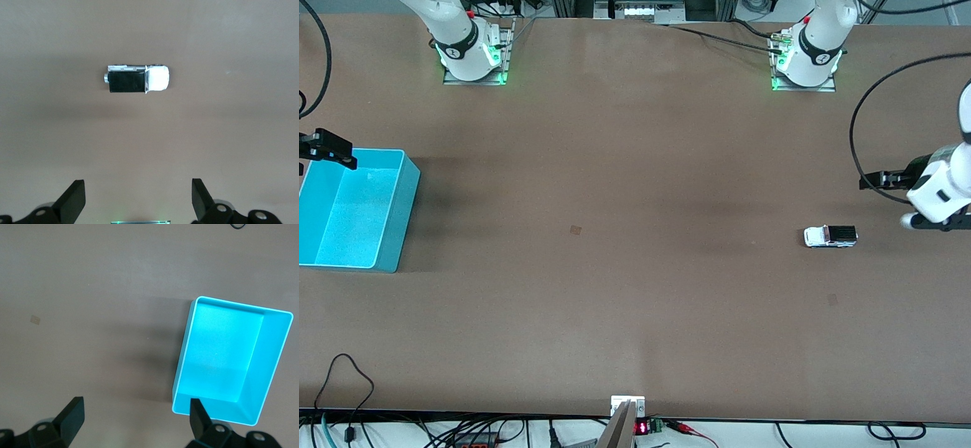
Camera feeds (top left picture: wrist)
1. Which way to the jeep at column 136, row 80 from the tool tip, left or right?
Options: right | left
left
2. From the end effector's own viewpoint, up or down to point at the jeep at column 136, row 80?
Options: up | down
up
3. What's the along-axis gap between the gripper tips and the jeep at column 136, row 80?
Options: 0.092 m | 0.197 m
0.197 m
